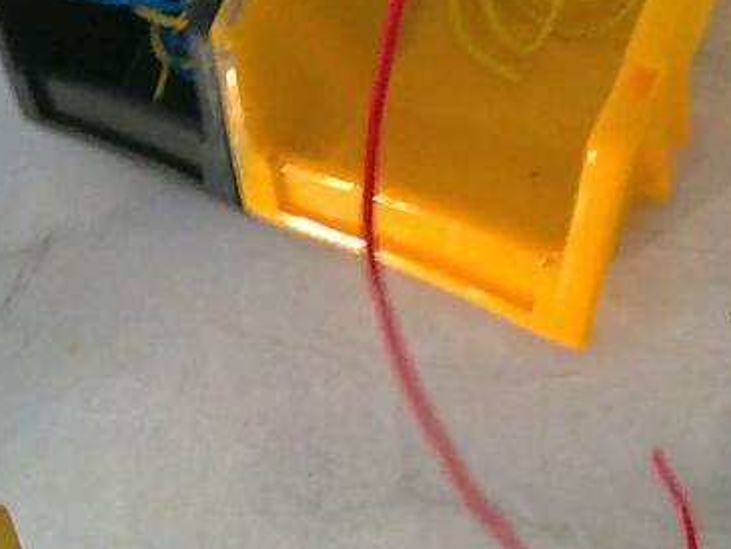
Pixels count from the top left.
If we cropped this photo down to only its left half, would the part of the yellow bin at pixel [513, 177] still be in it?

no

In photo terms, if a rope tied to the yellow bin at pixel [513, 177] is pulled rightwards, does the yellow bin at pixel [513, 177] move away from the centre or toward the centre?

away from the centre

